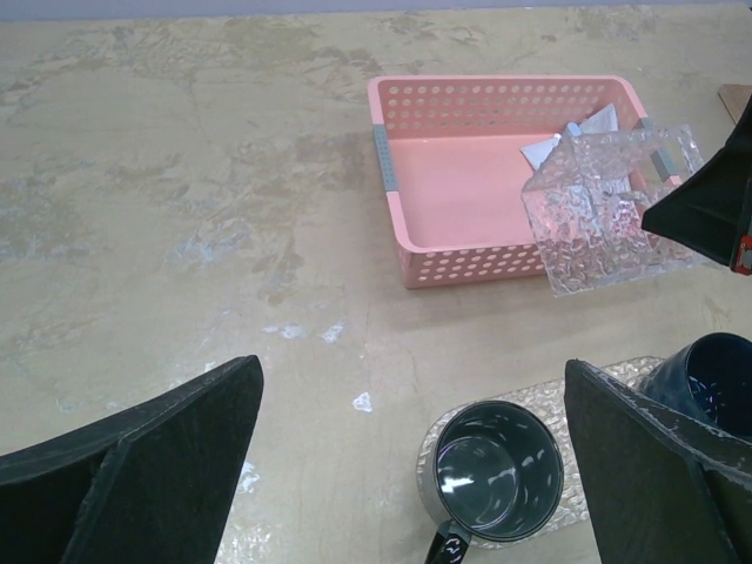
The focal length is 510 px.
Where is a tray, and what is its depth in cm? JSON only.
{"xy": [456, 122], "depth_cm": 57.4}
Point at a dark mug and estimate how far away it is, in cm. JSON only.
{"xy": [497, 481], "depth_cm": 40.4}
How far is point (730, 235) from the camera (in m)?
0.28
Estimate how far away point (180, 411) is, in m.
0.10
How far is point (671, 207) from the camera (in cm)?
31.0
